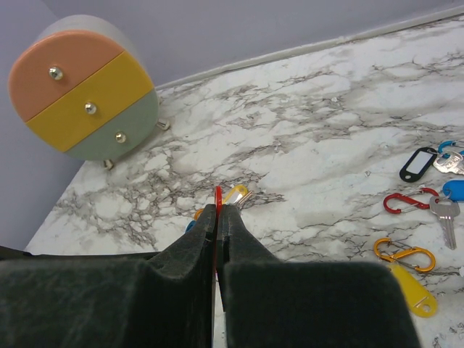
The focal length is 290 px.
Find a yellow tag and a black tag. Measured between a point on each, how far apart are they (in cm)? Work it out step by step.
Yellow tag: pixel (421, 301), depth ≈ 24.0 cm
Black tag: pixel (424, 156), depth ≈ 31.3 cm
Difference across the image ≈ 13.8 cm
Depth difference = 31.3 − 24.0 = 7.3 cm
Straight-line distance = √(difference across the image² + depth difference²) = √(13.8² + 7.3²) = 15.6 cm
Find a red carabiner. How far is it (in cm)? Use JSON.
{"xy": [404, 197], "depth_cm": 29.5}
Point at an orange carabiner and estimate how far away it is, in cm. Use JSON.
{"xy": [408, 250], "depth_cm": 26.8}
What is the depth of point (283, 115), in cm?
46.8
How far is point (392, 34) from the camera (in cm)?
46.7
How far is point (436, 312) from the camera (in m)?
0.234
